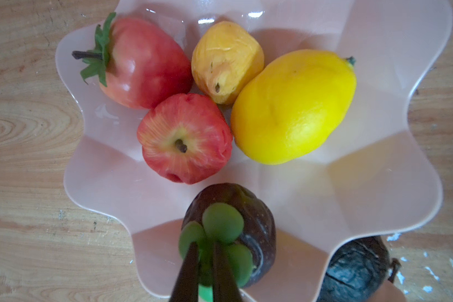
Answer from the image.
(1) Does the lemon lie left or right of the jaws?
Solution: right
(2) Does the red apple lie left or right of the jaws?
Solution: left
(3) Does the red strawberry lie left or right of the jaws?
Solution: left
(4) Does the dark purple fruit at pixel (258, 215) lie left or right of the jaws?
Solution: right
(5) Does the small yellow fruit at pixel (226, 61) lie left or right of the jaws?
Solution: right
(6) Does the pale pink fruit bowl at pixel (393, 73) lie left or right of the jaws?
Solution: right
(7) In gripper-forward terms, how far away is the red strawberry from the tips in mm? Digits only.
Solution: 69
(8) Still short of the dark purple fruit at pixel (258, 215) after the jaws advance 30 millimeters straight ahead? Return a boolean.
Solution: false
